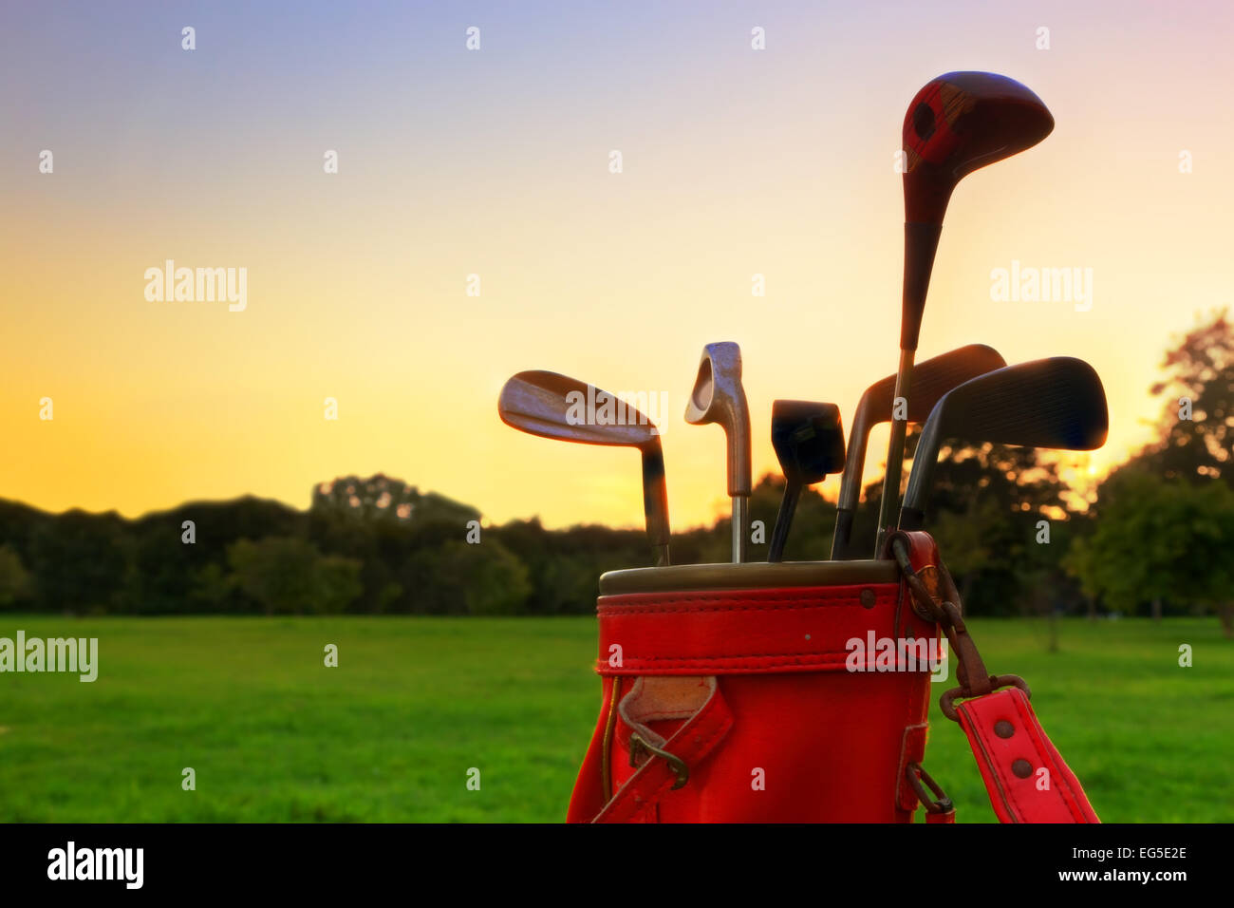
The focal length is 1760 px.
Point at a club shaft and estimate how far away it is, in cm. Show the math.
Location: (893, 454)
Edges: (876, 558), (908, 349)
Span in the image = √((908 - 876)² + (558 - 349)²) = 211 px
Real span ≈ 13.7 cm
Distance = focal length × real span / span in the image = 1760 × 13.7 / 211 = 114.3 cm
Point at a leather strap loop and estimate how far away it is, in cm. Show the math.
Location: (663, 768)
Edges: (608, 822), (727, 703)
Span in the image = √((727 - 608)² + (822 - 703)²) = 168 px
Real span ≈ 10.4 cm
Distance = focal length × real span / span in the image = 1760 × 10.4 / 168 = 109.0 cm
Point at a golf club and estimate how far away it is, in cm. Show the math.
Location: (930, 179)
Edges: (875, 554), (979, 75)
Span in the image = √((979 - 875)² + (554 - 75)²) = 490 px
Real span ≈ 31.7 cm
Distance = focal length × real span / span in the image = 1760 × 31.7 / 490 = 113.9 cm
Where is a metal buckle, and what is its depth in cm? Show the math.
Location: (969, 693)
Edges: (938, 706), (1025, 681)
Span in the image = √((1025 - 938)² + (706 - 681)²) = 91 px
Real span ≈ 5.5 cm
Distance = focal length × real span / span in the image = 1760 × 5.5 / 91 = 106.4 cm
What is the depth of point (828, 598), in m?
1.081
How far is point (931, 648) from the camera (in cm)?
109.4
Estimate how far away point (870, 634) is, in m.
1.083
